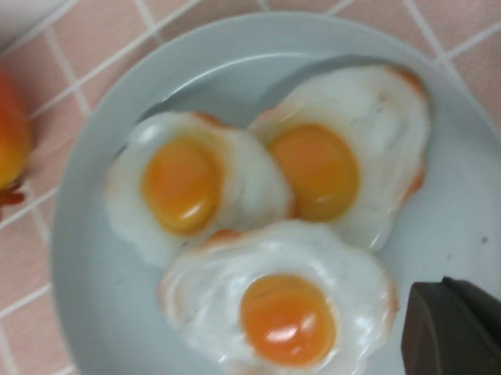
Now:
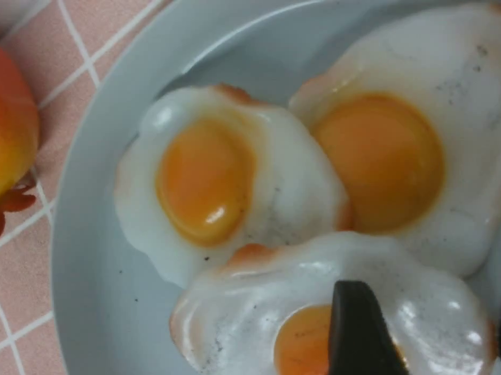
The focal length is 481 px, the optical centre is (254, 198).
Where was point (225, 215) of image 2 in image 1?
[200, 211]
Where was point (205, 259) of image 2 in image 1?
[183, 245]
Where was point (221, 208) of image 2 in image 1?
[197, 205]
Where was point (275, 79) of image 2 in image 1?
[235, 110]
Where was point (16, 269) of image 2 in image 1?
[0, 258]
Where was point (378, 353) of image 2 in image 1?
on the gripper
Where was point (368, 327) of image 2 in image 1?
on the gripper
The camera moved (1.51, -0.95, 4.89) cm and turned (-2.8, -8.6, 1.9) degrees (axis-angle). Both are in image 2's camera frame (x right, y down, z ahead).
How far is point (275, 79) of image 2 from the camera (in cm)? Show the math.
Same point in image 1: (235, 110)
Lens distortion: small
With the camera's turn undone = (235, 110) rotated by (2.8, 8.6, -1.9) degrees = (304, 84)
Disparity in x = 304 - 275 = 29 px
Pixels from centre = 304 - 254 = 50 px
Depth = (focal length * move right - pixels from centre * move ahead) / disparity = (481 * 1.51 - 50 * 4.89) / 29 = (726.31 - 244.5) / 29 = 481.81 / 29 = 16.6 cm
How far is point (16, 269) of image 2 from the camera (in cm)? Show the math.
Same point in image 1: (0, 258)
Lens distortion: small
With the camera's turn undone = (0, 258) rotated by (2.8, 8.6, -1.9) degrees = (89, 238)
Disparity in x = 89 - 16 = 73 px
Pixels from centre = 89 - 254 = -165 px
Depth = (focal length * move right - pixels from centre * move ahead) / disparity = (481 * 1.51 - (-165) * 4.89) / 73 = (726.31 - (-806.85)) / 73 = 1533.16 / 73 = 21.0 cm
